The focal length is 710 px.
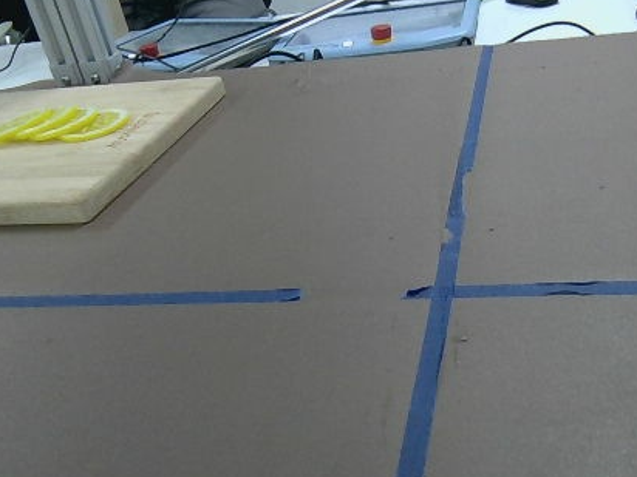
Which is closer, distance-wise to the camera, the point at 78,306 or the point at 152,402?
the point at 152,402

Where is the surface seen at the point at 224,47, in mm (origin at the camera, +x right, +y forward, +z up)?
(-139, 1125, 289)

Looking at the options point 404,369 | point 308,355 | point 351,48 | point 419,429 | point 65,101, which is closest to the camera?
point 419,429

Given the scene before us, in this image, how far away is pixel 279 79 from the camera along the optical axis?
685 millimetres

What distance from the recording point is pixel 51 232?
0.480 metres

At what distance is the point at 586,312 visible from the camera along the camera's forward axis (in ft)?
1.002

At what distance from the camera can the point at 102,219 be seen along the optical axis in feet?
1.583

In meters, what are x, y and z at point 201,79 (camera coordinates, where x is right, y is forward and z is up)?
(-0.103, 0.664, 0.142)

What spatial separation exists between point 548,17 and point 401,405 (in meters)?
0.960

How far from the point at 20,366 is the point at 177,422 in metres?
0.102

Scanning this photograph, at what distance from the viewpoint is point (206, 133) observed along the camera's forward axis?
59.2cm

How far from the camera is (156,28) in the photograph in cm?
132.7

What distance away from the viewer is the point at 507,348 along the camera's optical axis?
0.295 metres

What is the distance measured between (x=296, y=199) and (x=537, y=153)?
157 mm

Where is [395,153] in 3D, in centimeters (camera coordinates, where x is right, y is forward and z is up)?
(5.3, 49.1, 5.8)

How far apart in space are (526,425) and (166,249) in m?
0.248

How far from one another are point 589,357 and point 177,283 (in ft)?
0.720

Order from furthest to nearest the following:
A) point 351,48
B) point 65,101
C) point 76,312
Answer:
point 351,48 → point 65,101 → point 76,312

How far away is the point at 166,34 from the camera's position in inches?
49.32

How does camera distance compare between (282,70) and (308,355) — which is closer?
(308,355)

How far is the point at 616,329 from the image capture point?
0.291 metres

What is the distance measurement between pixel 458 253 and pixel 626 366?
0.381 feet
